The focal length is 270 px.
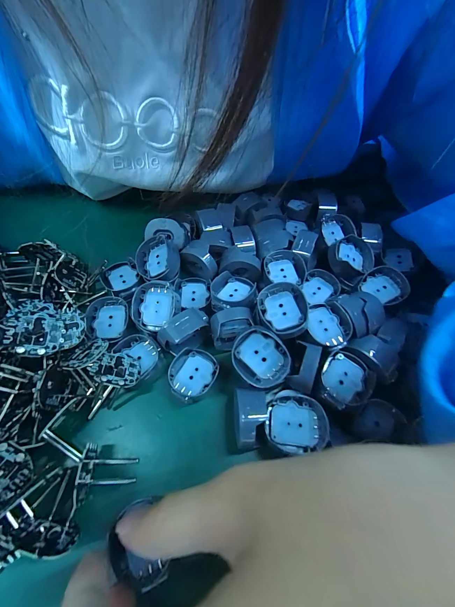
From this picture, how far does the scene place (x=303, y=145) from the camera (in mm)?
168

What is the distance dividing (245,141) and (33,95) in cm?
12.0

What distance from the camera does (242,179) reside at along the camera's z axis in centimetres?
20.1

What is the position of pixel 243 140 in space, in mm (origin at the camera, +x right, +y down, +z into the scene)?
(10, -102, 168)

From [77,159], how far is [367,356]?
0.21 meters

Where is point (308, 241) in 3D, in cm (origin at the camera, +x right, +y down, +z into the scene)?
(5.2, -4.0, 17.4)

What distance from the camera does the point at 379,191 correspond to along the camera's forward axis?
0.23 metres

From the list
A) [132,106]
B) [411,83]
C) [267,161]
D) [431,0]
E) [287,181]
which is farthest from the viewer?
[287,181]

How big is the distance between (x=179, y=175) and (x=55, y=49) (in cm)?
8.4

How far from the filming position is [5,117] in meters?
0.16

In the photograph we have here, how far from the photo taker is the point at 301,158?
17.9cm

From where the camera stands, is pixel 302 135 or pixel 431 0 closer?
pixel 431 0

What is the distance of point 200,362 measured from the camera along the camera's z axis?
0.498 ft

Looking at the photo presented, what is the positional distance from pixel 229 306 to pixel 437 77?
0.15m

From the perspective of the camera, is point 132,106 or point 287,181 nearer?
point 132,106

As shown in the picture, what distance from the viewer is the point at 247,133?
6.40 inches

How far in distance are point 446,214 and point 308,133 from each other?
0.289 ft

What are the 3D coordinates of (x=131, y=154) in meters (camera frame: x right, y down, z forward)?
(-0.063, -0.098, 0.175)

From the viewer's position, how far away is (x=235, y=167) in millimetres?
189

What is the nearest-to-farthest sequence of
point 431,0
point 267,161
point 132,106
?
point 431,0 → point 132,106 → point 267,161

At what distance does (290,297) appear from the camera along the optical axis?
0.478ft

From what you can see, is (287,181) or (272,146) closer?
(272,146)

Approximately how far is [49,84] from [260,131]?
0.12 m
